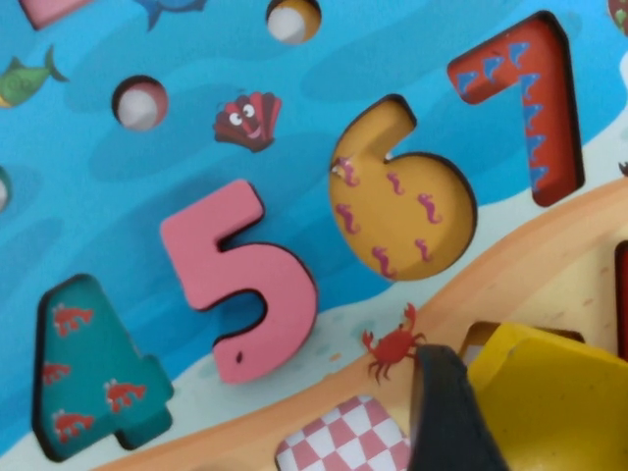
For this image, is the camera closer to the spot at (164, 158) or not, when compared with the spot at (452, 439)? Yes or no?
Answer: No
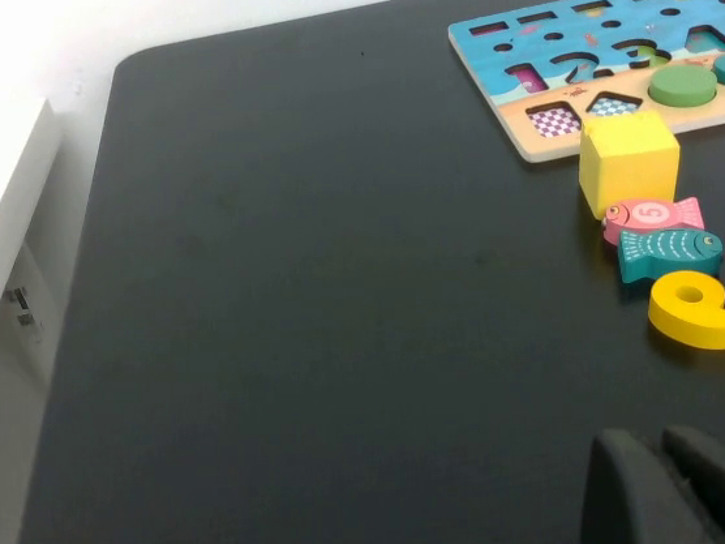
For this image, is the camera closer to the spot at (235, 121) or not, when compared with the spot at (262, 39)? Yes or no?
Answer: Yes
